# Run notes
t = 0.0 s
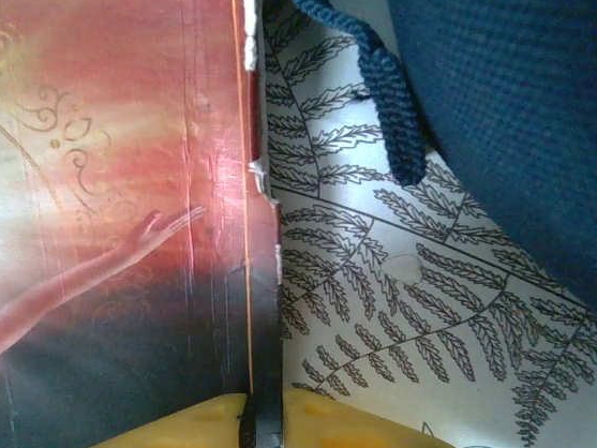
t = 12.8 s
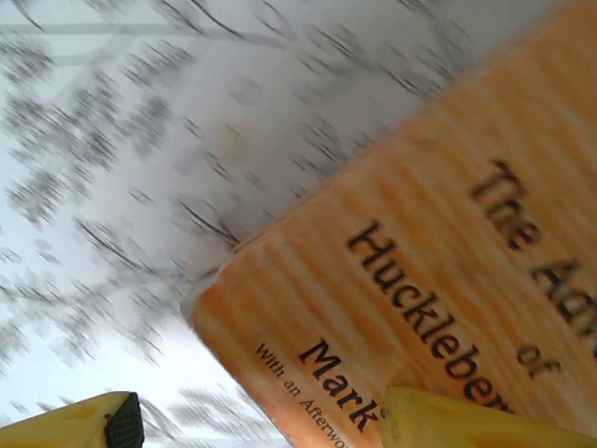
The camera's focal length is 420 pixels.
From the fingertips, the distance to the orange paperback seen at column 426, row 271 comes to 2 in.
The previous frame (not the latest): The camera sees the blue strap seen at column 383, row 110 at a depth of 3 in.
